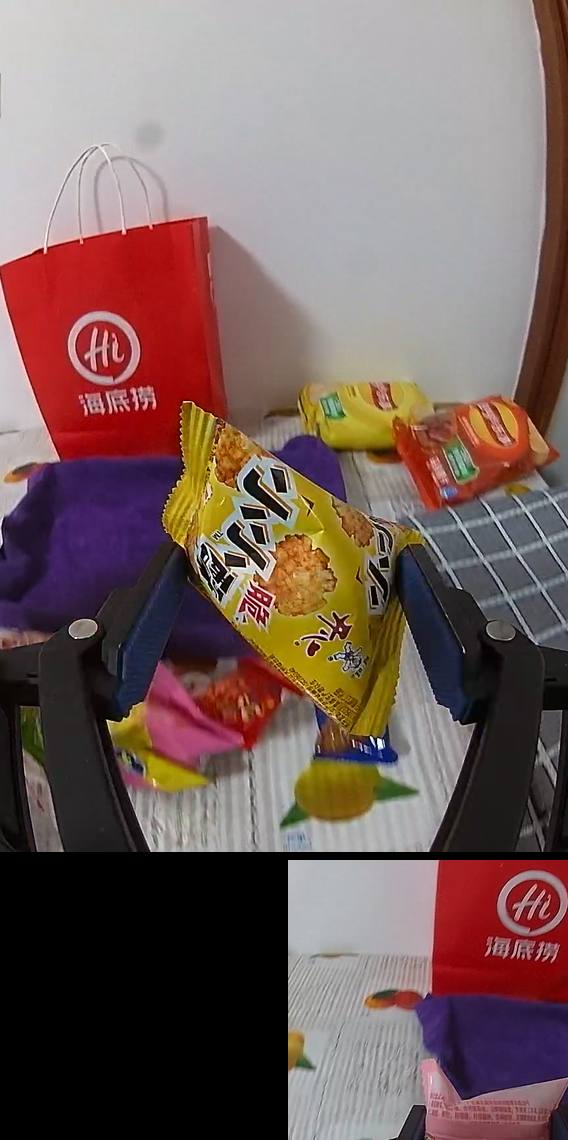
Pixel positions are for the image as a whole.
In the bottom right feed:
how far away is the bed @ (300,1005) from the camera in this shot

Its depth is about 17.0 in.

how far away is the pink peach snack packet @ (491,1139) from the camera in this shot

Its depth is about 3.9 in.

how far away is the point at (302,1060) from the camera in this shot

Its depth is about 13.9 in.

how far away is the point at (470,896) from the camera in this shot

Its depth is about 13.8 in.

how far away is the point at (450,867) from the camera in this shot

Its depth is about 13.0 in.

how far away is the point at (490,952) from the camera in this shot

Its depth is about 15.6 in.

